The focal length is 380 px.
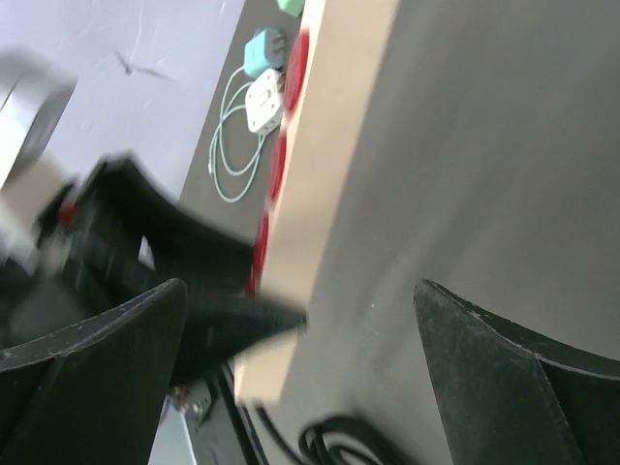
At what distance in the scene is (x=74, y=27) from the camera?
0.52 meters

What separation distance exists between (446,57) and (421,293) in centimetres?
20.6

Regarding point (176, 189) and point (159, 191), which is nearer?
point (159, 191)

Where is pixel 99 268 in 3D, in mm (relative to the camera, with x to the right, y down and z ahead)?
(-82, 13, 147)

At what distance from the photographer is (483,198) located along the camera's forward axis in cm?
23.9

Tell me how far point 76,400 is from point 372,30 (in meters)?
0.15

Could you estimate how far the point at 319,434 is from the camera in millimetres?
309

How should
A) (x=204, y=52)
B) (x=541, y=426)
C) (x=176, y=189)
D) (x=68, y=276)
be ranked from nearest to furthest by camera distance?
(x=541, y=426) < (x=68, y=276) < (x=204, y=52) < (x=176, y=189)

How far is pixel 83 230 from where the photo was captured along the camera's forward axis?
14.2 cm

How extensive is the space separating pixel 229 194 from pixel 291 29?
220 millimetres

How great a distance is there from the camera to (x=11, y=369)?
2.46 inches

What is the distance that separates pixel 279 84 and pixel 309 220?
0.961 feet

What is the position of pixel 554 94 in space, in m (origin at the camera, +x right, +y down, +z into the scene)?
(0.138, -0.080, 0.212)

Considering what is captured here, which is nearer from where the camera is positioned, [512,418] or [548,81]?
[512,418]

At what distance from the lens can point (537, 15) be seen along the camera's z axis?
223 mm

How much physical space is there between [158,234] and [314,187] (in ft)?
0.33

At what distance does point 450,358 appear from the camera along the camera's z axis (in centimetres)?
11.4

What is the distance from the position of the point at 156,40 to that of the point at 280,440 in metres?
0.58

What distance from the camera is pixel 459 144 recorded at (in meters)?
0.26

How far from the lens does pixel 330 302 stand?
34.2 cm

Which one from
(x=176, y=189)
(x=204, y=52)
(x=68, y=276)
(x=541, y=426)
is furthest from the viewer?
(x=176, y=189)

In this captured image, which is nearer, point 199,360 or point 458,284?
point 199,360

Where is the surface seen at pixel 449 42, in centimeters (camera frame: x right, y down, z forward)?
(10.0, -13.8, 26.8)
